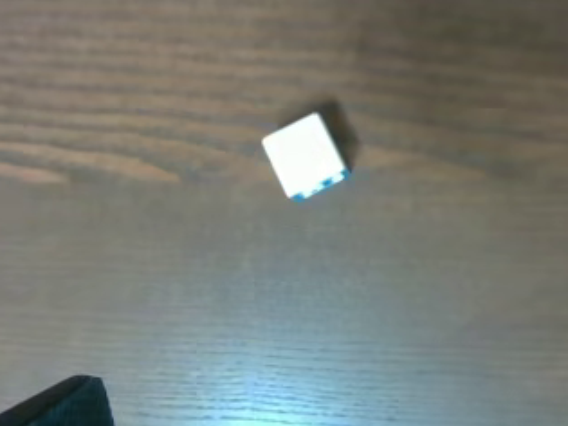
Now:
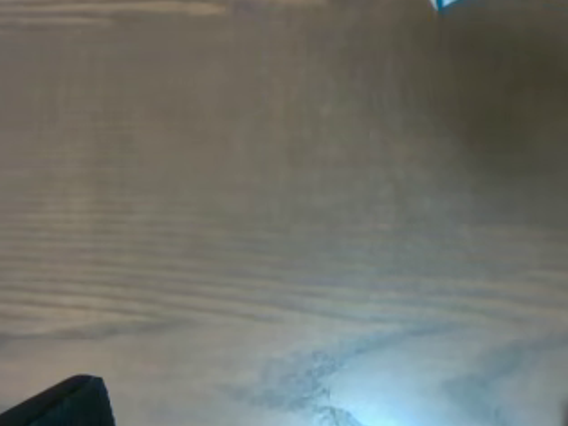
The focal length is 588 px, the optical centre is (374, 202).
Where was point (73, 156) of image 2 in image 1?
out of view
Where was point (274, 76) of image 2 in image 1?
[119, 260]
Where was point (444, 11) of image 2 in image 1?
[304, 202]
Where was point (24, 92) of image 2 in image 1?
out of view
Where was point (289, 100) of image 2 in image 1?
[134, 288]
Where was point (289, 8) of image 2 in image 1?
[136, 182]
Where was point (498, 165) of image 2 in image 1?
[357, 372]
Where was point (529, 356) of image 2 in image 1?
out of view
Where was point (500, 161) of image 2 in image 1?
[359, 368]
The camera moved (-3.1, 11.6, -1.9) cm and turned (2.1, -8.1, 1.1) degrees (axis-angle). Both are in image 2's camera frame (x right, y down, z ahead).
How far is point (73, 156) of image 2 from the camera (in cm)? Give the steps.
Same point in image 1: out of view, so can't triangulate
Depth by eye: about 35.5 cm
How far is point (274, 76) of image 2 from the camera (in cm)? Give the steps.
Same point in image 1: (119, 260)
Lens distortion: small
With the camera's turn undone = (119, 260) rotated by (-2.1, 8.1, -1.1) degrees = (213, 282)
Disparity in y = 282 - 76 = 206 px
Pixels from centre = 282 - 202 = 80 px
Depth = (focal length * move down - pixels from centre * move ahead) / disparity = (588 * 11.6 - 80 * (-1.9)) / 206 = (6820.8 - (-152)) / 206 = 6972.8 / 206 = 33.8 cm
